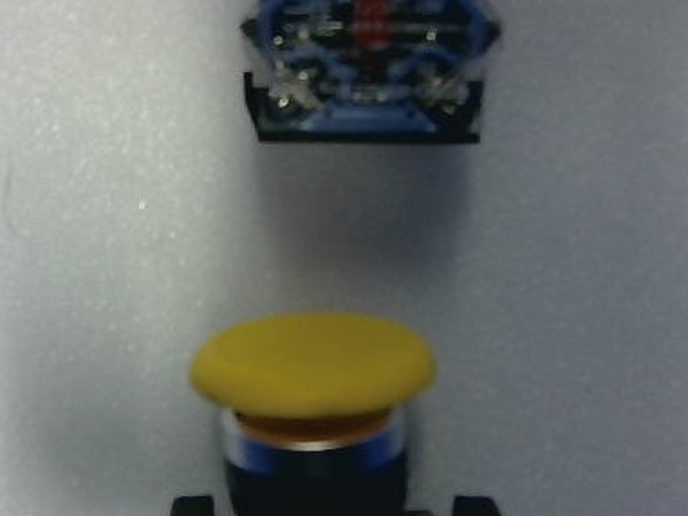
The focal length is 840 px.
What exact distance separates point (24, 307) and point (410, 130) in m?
0.08

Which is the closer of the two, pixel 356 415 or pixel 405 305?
pixel 356 415

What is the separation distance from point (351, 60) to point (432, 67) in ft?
0.04

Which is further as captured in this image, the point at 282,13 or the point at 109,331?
the point at 109,331

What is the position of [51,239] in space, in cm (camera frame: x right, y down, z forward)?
(-5.2, -0.3, 14.7)

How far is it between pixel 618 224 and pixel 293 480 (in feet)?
0.25

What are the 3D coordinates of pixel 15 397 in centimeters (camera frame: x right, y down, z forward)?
(-6.0, 2.6, 15.0)

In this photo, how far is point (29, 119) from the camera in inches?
5.66

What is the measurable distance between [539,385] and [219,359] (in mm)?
61

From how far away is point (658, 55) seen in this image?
0.15 m

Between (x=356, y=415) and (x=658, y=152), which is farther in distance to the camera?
(x=658, y=152)

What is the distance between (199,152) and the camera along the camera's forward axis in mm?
147

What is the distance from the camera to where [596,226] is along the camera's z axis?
6.10 inches

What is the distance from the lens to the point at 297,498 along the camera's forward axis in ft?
0.42

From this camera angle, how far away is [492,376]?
0.517 ft

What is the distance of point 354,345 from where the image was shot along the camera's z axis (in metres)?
0.14

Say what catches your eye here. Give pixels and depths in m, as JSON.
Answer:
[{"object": "yellow button", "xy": [315, 365], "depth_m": 0.132}]

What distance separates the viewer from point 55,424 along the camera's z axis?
0.497 ft
